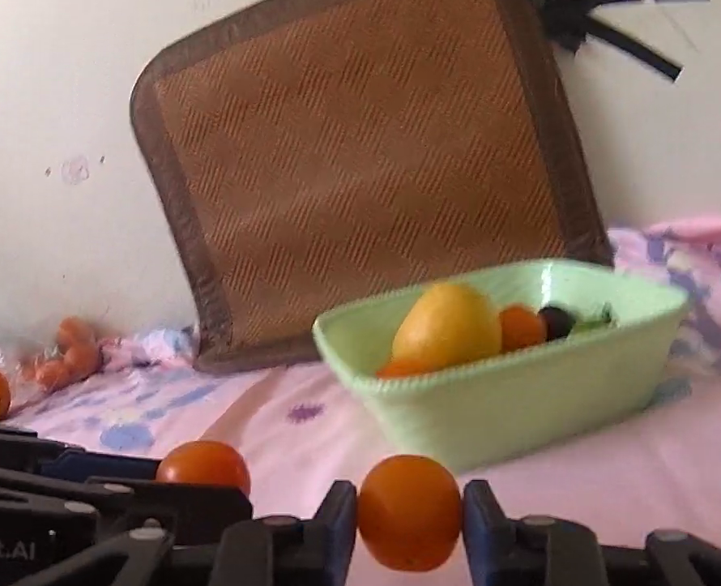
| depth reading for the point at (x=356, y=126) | 20 inches |
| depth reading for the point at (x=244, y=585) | 3 inches |
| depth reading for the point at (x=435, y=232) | 21 inches |
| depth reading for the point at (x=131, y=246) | 24 inches |
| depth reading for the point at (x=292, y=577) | 3 inches |
